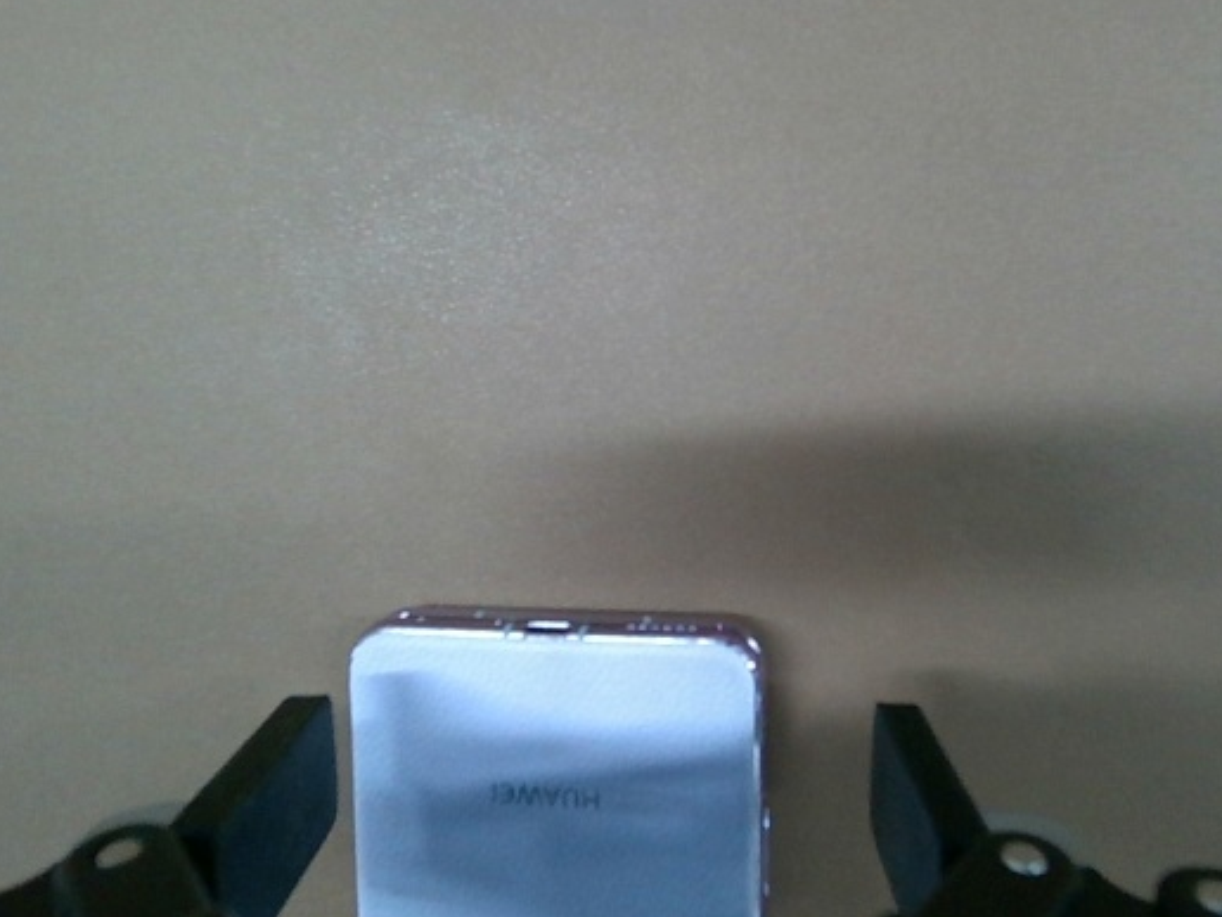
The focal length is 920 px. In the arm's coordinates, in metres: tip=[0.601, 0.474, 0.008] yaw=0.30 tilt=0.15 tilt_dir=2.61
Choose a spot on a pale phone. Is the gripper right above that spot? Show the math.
Pale phone: pixel (555, 794)
Going straight down, the gripper lands at: (613, 726)
Error right in the picture ≈ -0.011 m
Error up in the picture ≈ -0.011 m
Picture right, in the arm's axes = (cos(yaw), sin(yaw)) = (cos(0.30), sin(0.30)) = (0.955, 0.296)
Picture up, in the arm's axes = (-sin(yaw), cos(yaw)) = (-0.296, 0.955)
Move = error right × picture right + error up × picture up = -0.011 × (0.955, 0.296) + (-0.011) × (-0.296, 0.955) = (-0.007, -0.014) m
New position = tip + move = (0.601, 0.474) + (-0.007, -0.014) = (0.594, 0.460) m
Distance to move = √((-0.007)² + (-0.014)²) = 0.016 m
Lined up (within 0.02 m)? 0.016 < 0.02, so yes
